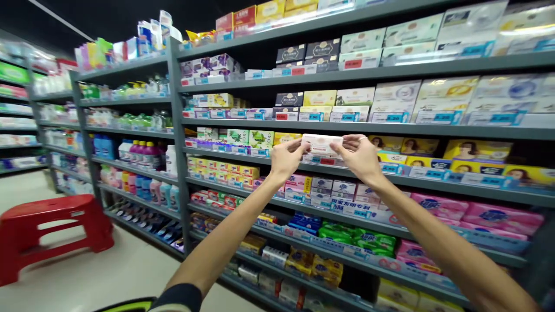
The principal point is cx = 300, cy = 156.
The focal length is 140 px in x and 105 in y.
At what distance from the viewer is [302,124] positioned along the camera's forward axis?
43.7cm

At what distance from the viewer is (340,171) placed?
395 mm

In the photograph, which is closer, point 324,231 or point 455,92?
point 455,92

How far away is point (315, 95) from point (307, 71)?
0.091 meters

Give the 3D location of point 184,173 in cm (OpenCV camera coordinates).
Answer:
(-58.3, 11.4, 68.4)

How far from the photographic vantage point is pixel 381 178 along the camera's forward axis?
264mm

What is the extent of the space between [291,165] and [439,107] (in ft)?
1.275

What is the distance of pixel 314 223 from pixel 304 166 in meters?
0.345

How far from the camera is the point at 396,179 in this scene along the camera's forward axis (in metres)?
0.384

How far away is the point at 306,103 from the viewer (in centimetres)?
42.3

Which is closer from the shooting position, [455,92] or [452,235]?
[452,235]

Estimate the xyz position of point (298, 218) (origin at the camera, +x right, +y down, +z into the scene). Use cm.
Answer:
(-0.7, 34.0, 56.1)

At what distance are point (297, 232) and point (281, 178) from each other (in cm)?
39.6

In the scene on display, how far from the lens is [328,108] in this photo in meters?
0.400

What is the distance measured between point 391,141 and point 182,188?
966mm

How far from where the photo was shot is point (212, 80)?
1.711 feet

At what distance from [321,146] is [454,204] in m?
0.403

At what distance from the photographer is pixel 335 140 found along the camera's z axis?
1.066 feet

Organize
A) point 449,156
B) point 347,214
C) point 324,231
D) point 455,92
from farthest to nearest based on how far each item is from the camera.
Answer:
point 324,231 → point 347,214 → point 449,156 → point 455,92

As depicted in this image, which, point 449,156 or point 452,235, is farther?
point 449,156

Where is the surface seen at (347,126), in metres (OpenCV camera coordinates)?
(0.139, -0.115, 0.394)

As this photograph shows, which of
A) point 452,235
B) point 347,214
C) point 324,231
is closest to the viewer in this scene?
point 452,235

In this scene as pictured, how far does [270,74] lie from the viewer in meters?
0.436
